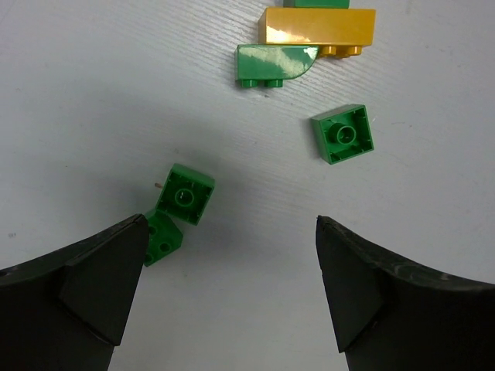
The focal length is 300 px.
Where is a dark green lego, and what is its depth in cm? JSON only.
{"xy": [343, 133], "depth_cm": 21.3}
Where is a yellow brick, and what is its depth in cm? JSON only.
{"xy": [341, 31], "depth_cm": 17.3}
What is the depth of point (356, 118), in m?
0.206
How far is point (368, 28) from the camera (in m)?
0.174
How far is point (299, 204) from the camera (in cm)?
23.9
